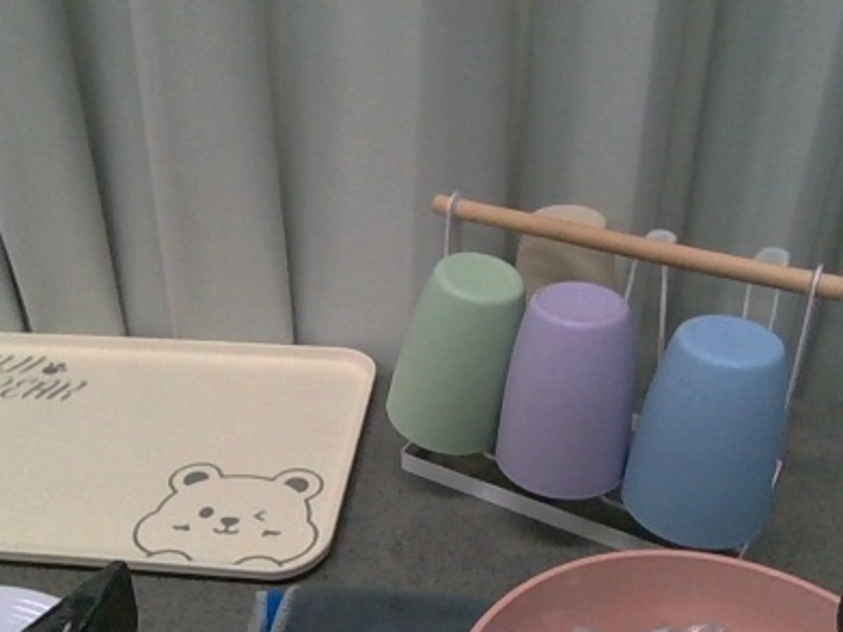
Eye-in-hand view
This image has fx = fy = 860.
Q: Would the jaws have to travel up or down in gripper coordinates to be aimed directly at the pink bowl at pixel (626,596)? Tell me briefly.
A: The gripper should go down.
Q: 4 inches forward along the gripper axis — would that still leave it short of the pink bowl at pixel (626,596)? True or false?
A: true
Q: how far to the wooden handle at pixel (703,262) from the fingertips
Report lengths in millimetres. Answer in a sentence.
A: From the end effector fingertips to the wooden handle at pixel (703,262) it is 434 millimetres.
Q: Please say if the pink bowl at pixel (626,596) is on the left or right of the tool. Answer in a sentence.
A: To line up with the pink bowl at pixel (626,596), the gripper must shift right.
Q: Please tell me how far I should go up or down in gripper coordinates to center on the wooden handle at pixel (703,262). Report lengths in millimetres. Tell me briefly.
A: Move the gripper 111 millimetres down.
